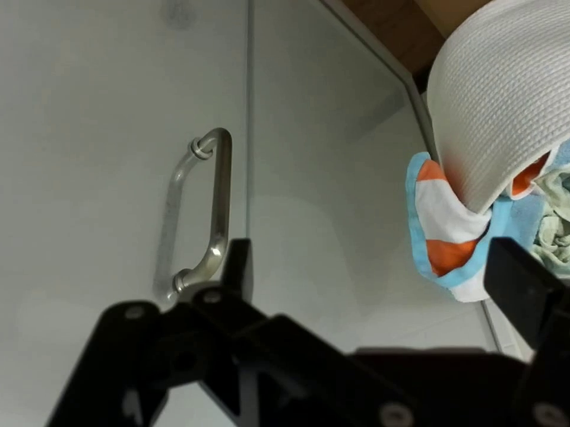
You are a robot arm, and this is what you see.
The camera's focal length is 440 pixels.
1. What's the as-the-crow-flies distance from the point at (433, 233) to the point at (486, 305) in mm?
488 millimetres
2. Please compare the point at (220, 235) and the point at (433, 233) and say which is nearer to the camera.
the point at (220, 235)
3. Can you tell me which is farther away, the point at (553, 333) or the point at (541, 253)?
the point at (541, 253)
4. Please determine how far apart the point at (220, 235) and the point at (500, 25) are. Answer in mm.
538 millimetres
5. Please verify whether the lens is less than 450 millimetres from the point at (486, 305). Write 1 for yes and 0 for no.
0
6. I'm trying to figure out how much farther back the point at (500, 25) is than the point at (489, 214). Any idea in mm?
92 millimetres
